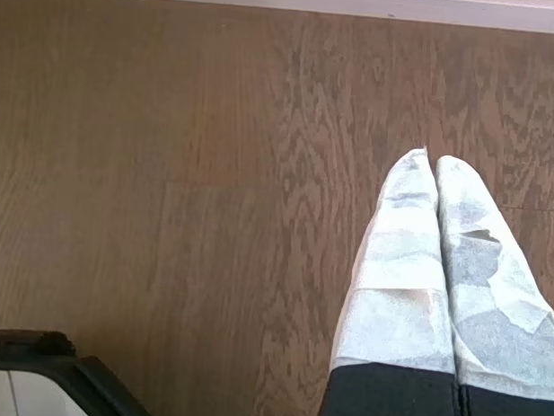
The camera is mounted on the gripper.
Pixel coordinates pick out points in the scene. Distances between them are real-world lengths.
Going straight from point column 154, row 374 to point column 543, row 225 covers 47 cm.
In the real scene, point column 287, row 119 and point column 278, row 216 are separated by 12 cm, point to point.
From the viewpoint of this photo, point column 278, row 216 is 68 cm away.
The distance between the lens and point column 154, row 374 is 67 cm.
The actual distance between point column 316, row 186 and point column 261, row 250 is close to 10 cm.
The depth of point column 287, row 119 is 70 cm.
